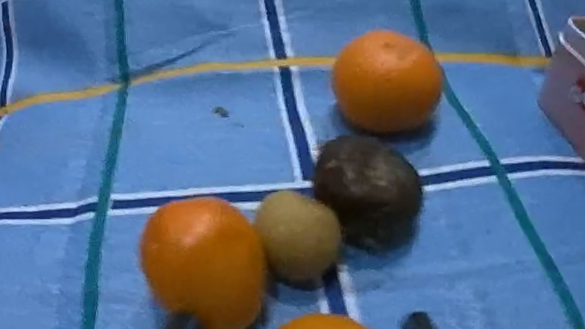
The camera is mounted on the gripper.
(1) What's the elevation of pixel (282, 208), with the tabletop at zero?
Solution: 2.0 cm
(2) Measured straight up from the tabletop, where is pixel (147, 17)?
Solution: 2.4 cm
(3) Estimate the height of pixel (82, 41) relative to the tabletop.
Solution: 1.7 cm
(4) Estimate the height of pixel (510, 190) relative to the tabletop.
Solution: 0.0 cm
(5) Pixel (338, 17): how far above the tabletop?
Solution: 1.7 cm
